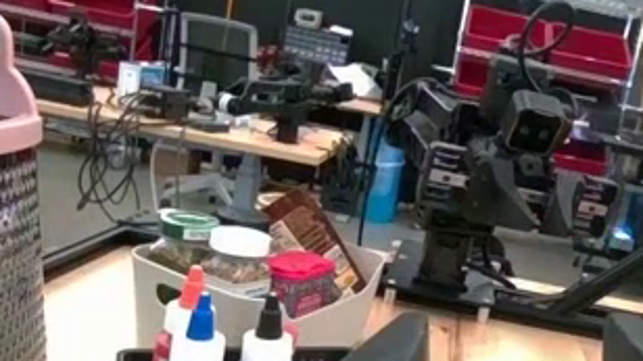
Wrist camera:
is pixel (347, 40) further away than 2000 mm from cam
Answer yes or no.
yes
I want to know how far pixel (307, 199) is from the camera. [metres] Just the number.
0.632
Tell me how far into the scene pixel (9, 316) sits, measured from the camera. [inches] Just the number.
16.6
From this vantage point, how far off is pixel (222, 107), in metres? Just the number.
2.256
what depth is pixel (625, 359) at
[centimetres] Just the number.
8.7
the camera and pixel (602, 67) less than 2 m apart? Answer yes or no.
no
